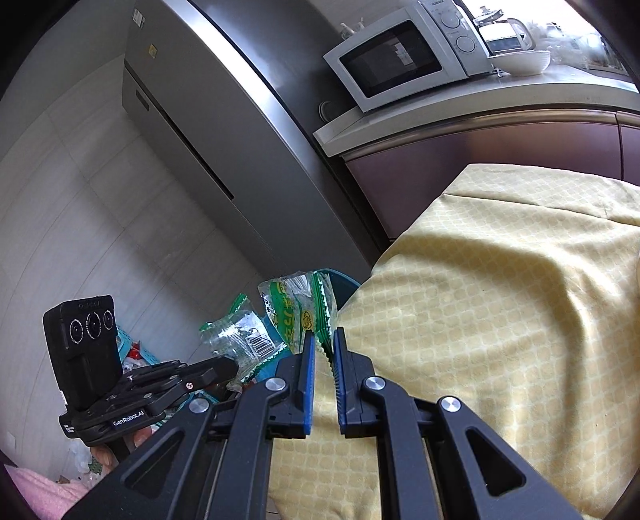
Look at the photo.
### Would you say the tall smooth grey fridge @ 224,132 lies more than 380 mm from where the camera is? Answer yes or no.
Yes

### Depth of the spot at pixel 268,126 from the viewer? Tell me briefly.
I'd say 532 mm.

### The spot at pixel 177,335 is how far from the camera? Tell me briefly.
1185 mm, roughly.

### Is the spot at pixel 155,197 more in the foreground than the spot at pixel 161,377? Answer yes or no.
No

### How do the spot at pixel 268,149 and the spot at pixel 190,231 compare, which is closer to the camera? Tell me briefly.
Closer: the spot at pixel 268,149

### Find the depth of the spot at pixel 331,256. Tell me briefly.
870 mm or so.

